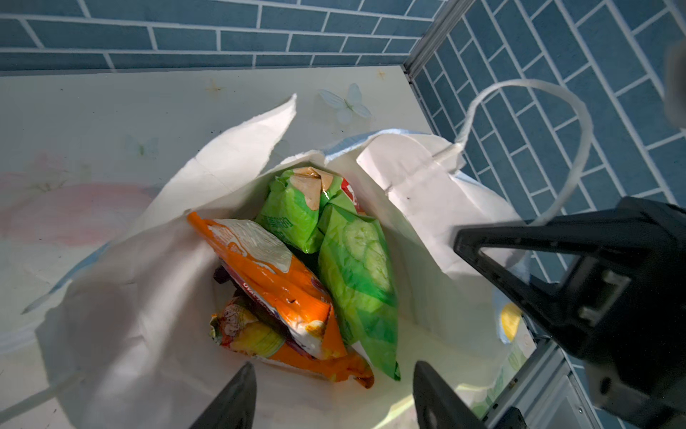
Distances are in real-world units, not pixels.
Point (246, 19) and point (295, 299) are 428 millimetres apart.
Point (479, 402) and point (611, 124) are 500 millimetres apart.
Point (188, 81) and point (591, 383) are 527 millimetres apart.
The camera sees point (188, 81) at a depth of 381 millimetres.
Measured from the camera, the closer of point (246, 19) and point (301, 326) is point (301, 326).
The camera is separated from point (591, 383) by 109 millimetres.
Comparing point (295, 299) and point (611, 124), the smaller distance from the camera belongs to point (295, 299).
